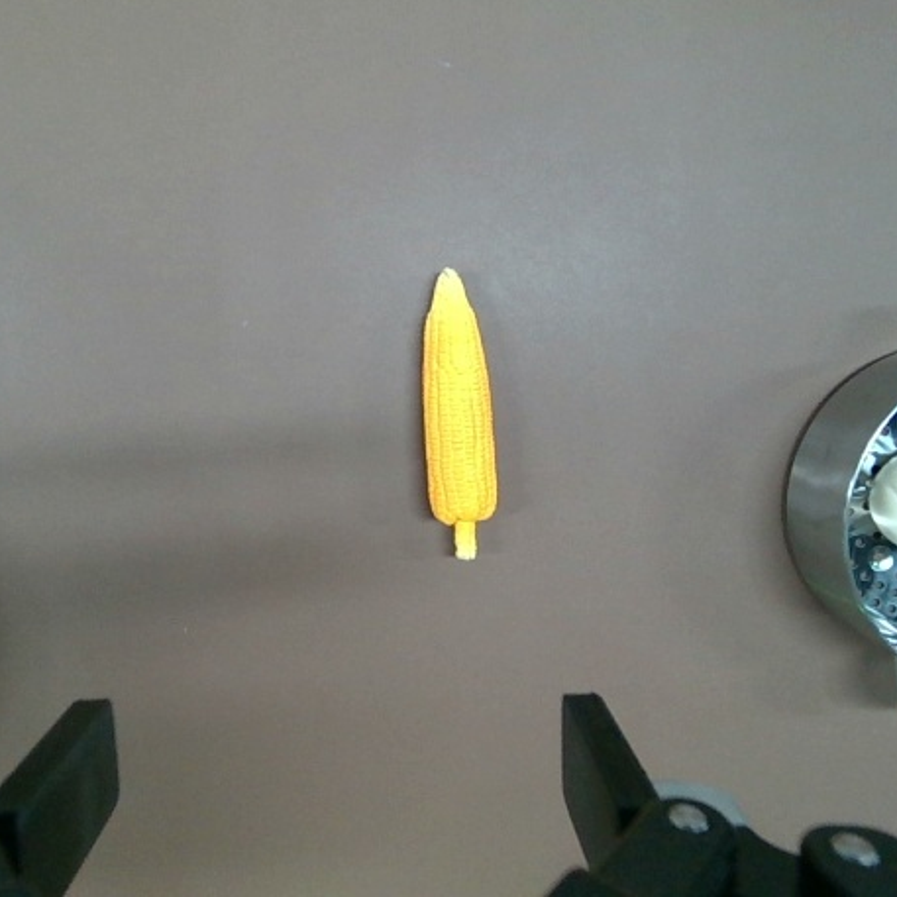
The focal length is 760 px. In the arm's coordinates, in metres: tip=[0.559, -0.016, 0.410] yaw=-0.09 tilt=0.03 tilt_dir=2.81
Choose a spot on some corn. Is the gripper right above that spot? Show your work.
Corn: at (458, 422)
Spot straight below the gripper: (386, 448)
Offset right in the picture ≈ 0.050 m
Offset up in the picture ≈ 0.023 m
Picture right, in the arm's axes = (cos(yaw), sin(yaw)) = (cos(-0.09), sin(-0.09)) = (0.996, -0.090)
Picture up, in the arm's axes = (-sin(yaw), cos(yaw)) = (0.090, 0.996)
Move = offset right * picture right + offset up * picture up = 0.050 * (0.996, -0.090) + 0.023 * (0.090, 0.996) = (0.052, 0.018) m
Goal = tip + move = (0.559, -0.016) + (0.052, 0.018) = (0.611, 0.002) m
Length of the move = sqrt(0.052^2 + 0.018^2) = 0.055 m
Lined up (within 0.02 m)? 0.055 >= 0.02, so no
